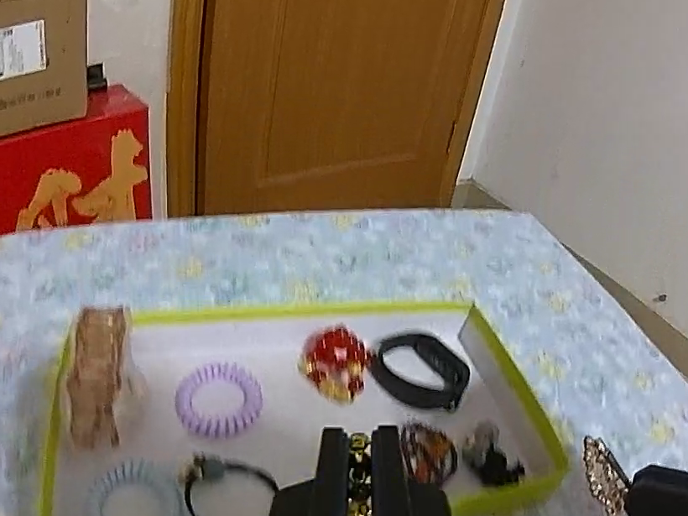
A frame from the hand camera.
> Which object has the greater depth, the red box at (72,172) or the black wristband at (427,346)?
Probably the red box.
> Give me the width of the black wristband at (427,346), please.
Around 6.7 centimetres, I'd say.
